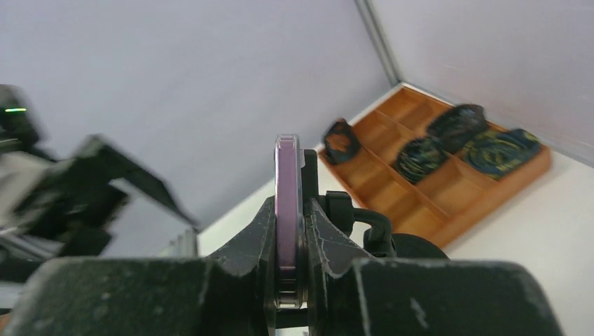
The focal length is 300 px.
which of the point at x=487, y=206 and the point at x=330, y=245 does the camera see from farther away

The point at x=487, y=206.

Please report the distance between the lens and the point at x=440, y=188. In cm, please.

52.4 cm.

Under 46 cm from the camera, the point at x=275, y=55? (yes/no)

No.

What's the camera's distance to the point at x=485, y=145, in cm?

49.0 cm.

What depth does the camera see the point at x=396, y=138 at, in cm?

65.6 cm.

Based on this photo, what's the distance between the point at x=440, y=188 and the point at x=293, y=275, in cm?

48.6 cm.

